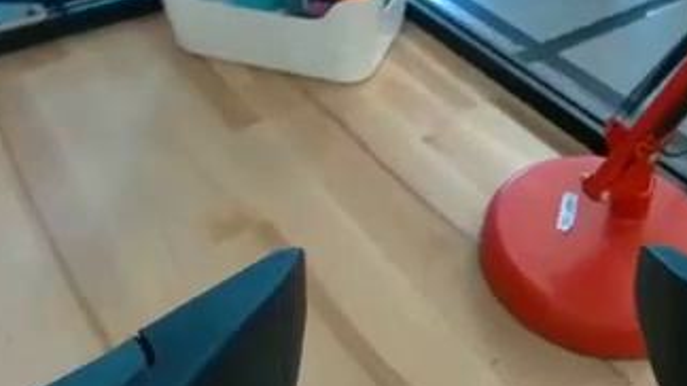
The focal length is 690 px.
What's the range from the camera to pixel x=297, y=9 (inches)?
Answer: 24 inches
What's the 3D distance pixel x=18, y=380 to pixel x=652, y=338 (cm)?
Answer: 36 centimeters
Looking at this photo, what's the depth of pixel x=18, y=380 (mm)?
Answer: 381 millimeters
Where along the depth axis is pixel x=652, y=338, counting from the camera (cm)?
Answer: 10 centimeters
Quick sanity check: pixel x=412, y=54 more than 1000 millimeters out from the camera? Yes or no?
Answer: No
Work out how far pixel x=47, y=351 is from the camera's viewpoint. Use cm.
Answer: 39 centimeters
